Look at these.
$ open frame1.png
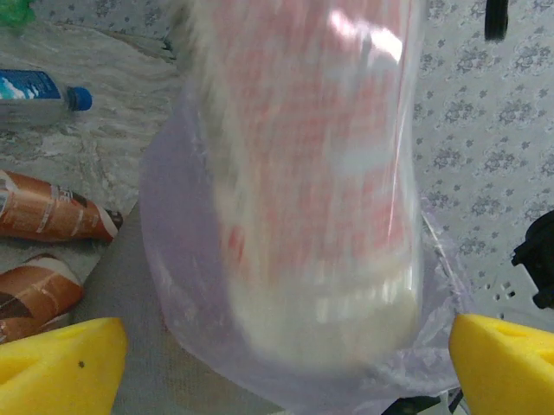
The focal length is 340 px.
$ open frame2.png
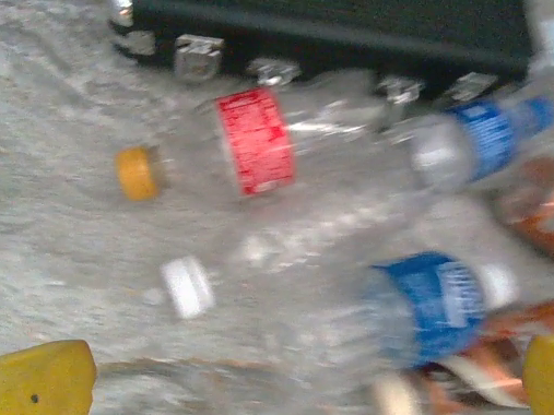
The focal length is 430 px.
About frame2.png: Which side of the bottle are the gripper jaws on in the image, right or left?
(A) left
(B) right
A
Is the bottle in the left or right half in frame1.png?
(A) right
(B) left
B
